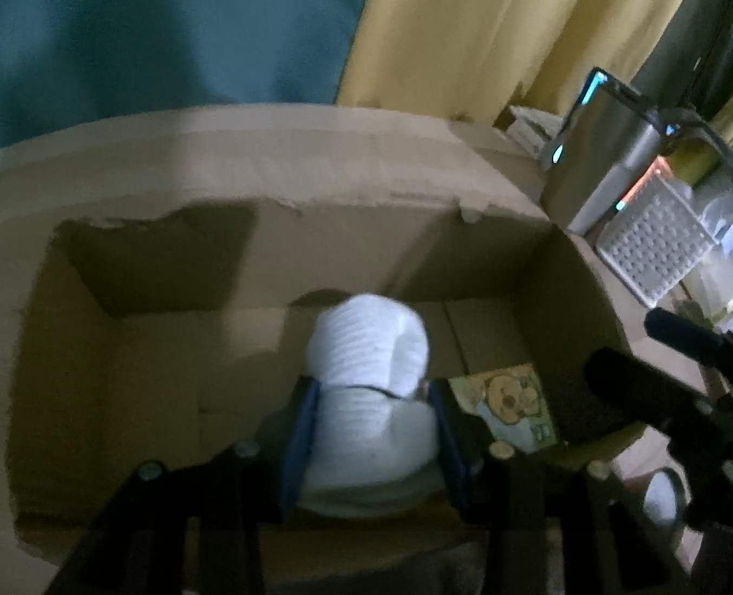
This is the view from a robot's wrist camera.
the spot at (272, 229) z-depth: 12.9 centimeters
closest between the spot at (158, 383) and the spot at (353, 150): the spot at (158, 383)
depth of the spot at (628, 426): 11.4 centimeters
